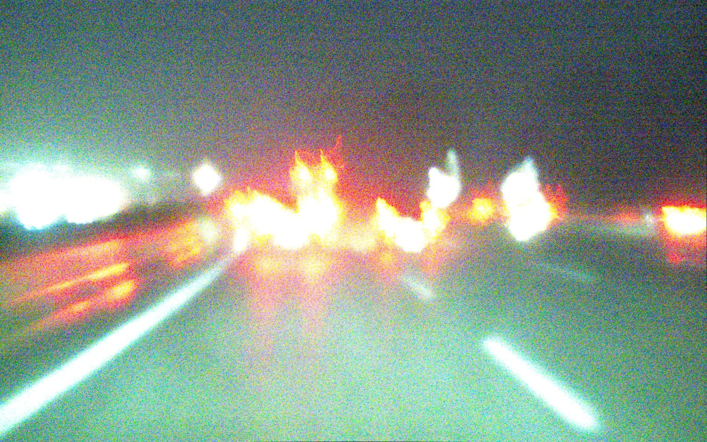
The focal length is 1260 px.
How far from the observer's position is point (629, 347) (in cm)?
1284

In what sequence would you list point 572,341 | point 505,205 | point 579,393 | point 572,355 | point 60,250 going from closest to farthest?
point 579,393, point 572,355, point 572,341, point 60,250, point 505,205

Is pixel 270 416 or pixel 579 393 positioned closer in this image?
pixel 270 416

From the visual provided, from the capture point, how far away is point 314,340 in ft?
44.5

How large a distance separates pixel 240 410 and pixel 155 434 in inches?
38.3

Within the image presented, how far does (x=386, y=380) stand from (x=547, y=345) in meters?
3.10

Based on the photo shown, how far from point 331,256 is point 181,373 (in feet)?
72.0

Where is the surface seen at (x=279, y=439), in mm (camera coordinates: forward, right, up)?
(7961, -454, -1400)

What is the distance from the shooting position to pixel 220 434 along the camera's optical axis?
8159 mm

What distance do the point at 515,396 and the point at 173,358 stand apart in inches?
146

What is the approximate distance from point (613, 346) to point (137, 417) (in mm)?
5855

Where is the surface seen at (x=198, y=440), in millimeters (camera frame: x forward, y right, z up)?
(7914, -960, -1396)

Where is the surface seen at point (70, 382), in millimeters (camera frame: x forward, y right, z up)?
(10406, -2311, -1356)

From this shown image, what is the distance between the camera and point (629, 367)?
38.8 ft

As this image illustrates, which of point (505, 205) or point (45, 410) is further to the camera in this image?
point (505, 205)

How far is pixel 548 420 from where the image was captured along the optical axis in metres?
8.77

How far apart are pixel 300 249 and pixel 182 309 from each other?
50.0 feet

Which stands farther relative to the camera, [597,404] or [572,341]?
[572,341]

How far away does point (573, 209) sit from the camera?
69888 mm

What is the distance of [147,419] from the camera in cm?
861

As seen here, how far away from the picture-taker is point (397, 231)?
37173 millimetres

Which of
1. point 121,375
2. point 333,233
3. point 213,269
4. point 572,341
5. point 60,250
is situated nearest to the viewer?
point 121,375

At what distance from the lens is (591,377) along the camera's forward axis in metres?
10.6
